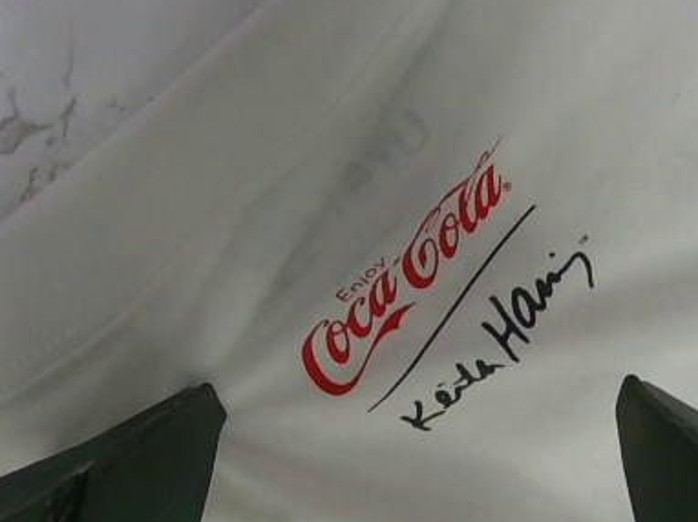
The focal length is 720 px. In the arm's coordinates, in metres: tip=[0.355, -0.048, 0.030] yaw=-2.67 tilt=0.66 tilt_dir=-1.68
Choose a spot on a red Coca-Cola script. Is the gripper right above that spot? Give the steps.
Red Coca-Cola script: pixel (404, 281)
Where the gripper would land: (377, 367)
Error right in the picture ~ 0.007 m
Error up in the picture ~ 0.020 m
Picture right, in the arm's axes = (cos(yaw), sin(yaw)) = (cos(-2.67), sin(-2.67)) = (-0.891, -0.454)
Picture up, in the arm's axes = (-sin(yaw), cos(yaw)) = (0.454, -0.891)
Move = error right * picture right + error up * picture up = 0.007 * (-0.891, -0.454) + 0.020 * (0.454, -0.891) = (0.003, -0.021) m
Goal = tip + move = (0.355, -0.048) + (0.003, -0.021) = (0.358, -0.069) m
Length of the move = sqrt(0.003**2 + (-0.021)**2) = 0.021 m
Lined up (within 0.02 m)? 0.021 >= 0.02, so no
